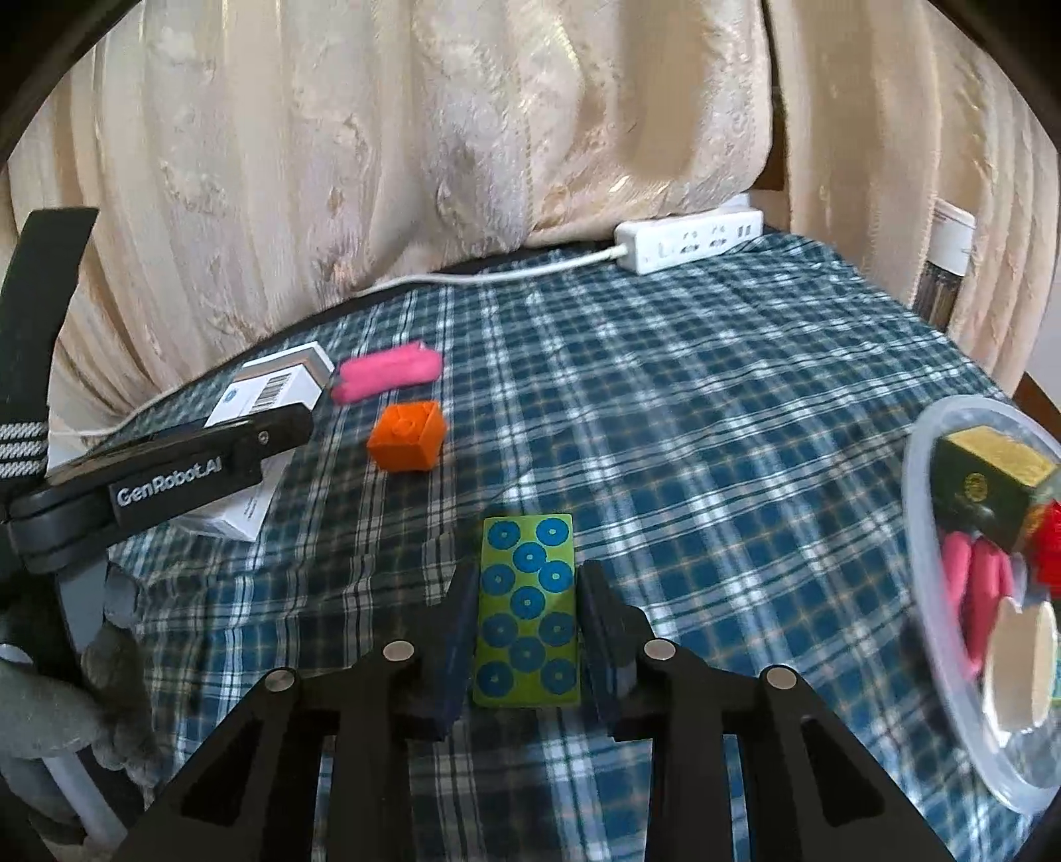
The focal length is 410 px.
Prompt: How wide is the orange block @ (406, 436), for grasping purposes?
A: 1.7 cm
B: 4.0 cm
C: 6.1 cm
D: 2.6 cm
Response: B

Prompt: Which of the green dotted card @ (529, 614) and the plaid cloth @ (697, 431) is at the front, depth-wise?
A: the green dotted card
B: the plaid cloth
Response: A

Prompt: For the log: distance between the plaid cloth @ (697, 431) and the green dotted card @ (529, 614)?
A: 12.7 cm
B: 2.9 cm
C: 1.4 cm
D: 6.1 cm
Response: A

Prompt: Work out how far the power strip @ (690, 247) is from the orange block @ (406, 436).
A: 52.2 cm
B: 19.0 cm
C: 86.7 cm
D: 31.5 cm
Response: D

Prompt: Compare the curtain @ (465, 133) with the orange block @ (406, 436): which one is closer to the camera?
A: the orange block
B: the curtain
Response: A

